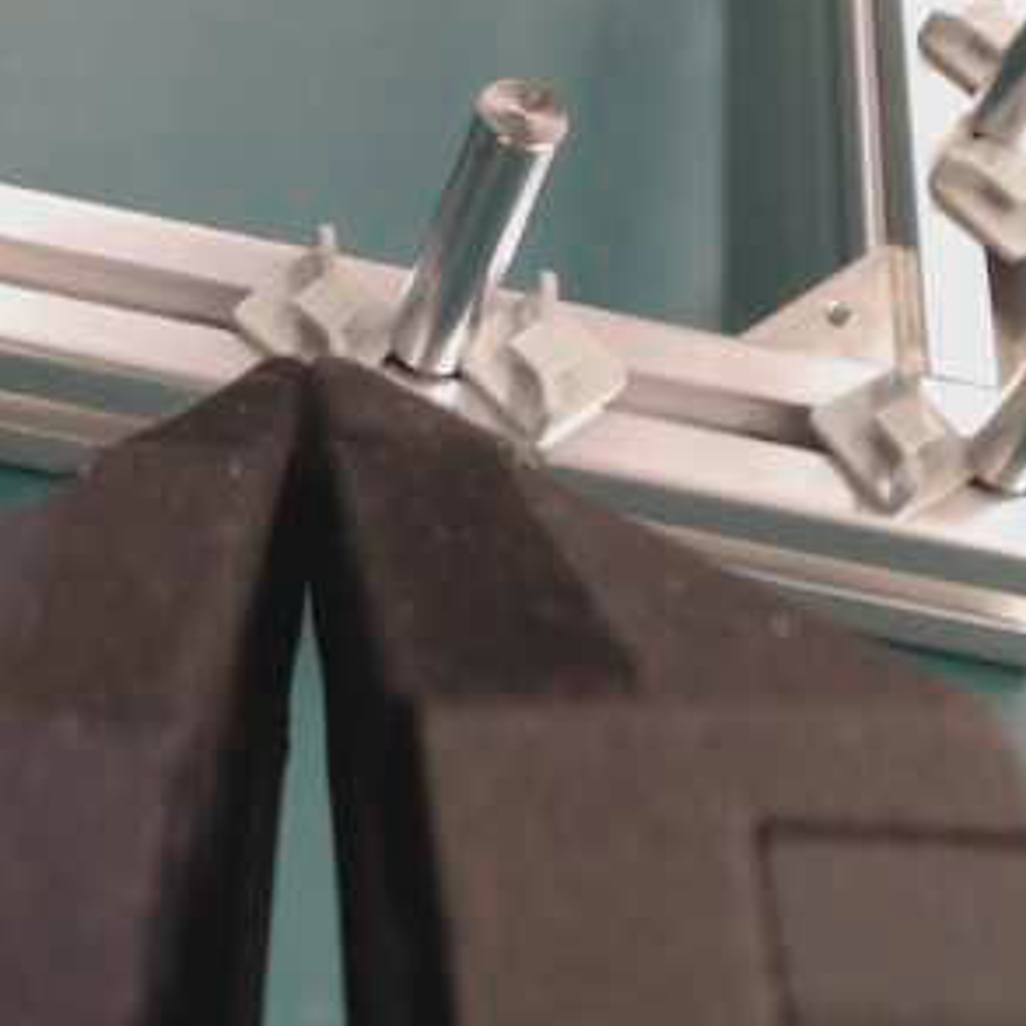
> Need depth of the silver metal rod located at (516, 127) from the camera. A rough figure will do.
The silver metal rod located at (516, 127) has a depth from the camera of 28 centimetres.
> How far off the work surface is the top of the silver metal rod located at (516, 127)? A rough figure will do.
The top of the silver metal rod located at (516, 127) is 8 centimetres above the work surface.
